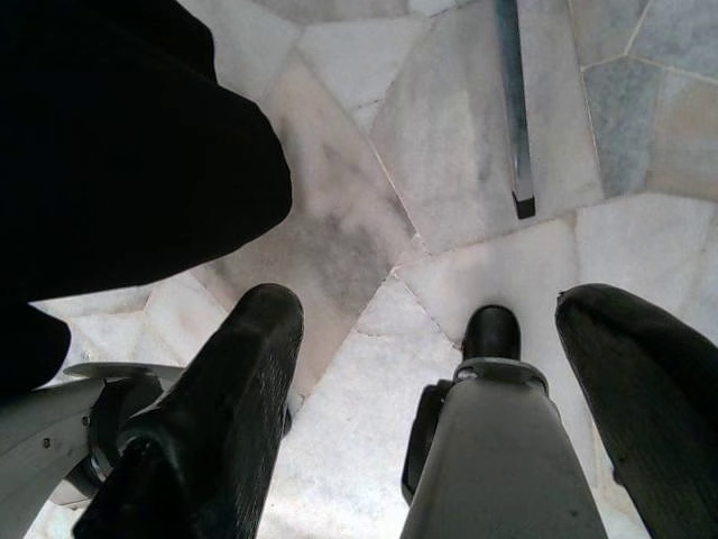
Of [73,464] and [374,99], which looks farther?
[374,99]

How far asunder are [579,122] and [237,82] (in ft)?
1.64

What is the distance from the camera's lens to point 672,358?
68 millimetres

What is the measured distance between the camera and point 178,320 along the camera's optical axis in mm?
737

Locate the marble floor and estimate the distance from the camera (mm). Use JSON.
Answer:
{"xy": [427, 145], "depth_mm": 625}

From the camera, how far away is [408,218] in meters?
0.63

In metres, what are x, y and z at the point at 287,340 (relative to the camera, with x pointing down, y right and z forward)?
(0.015, -0.015, 0.094)

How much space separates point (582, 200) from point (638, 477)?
1.868ft

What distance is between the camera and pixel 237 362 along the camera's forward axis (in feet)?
0.23

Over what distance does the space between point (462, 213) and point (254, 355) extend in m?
0.57

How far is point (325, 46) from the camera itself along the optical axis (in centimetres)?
66.2

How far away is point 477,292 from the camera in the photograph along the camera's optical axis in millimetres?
613

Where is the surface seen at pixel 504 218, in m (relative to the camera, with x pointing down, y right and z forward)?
(-0.063, 0.193, 0.602)

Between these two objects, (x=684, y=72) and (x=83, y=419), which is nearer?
(x=83, y=419)

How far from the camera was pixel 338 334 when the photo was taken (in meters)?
0.67

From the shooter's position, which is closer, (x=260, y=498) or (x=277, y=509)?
(x=260, y=498)

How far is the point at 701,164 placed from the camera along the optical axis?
0.55 metres

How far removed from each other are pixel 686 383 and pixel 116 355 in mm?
859
